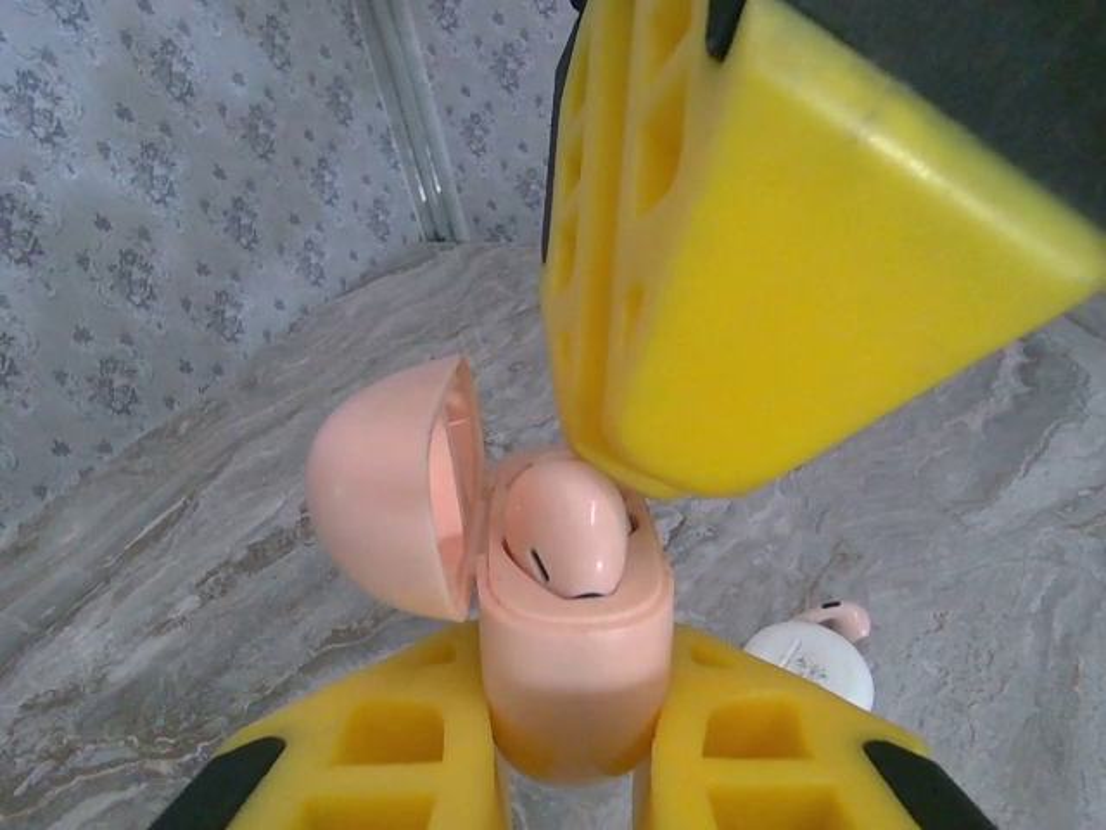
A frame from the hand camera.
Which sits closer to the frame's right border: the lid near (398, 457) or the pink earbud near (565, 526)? The pink earbud.
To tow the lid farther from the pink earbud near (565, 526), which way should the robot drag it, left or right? Left.
